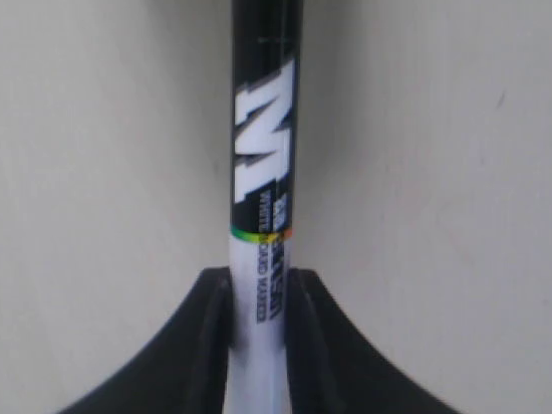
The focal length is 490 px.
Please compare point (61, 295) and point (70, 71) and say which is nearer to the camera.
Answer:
Point (70, 71).
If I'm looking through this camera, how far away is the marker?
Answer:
3.7 inches.
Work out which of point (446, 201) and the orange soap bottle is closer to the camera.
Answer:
No orange soap bottle in this image.
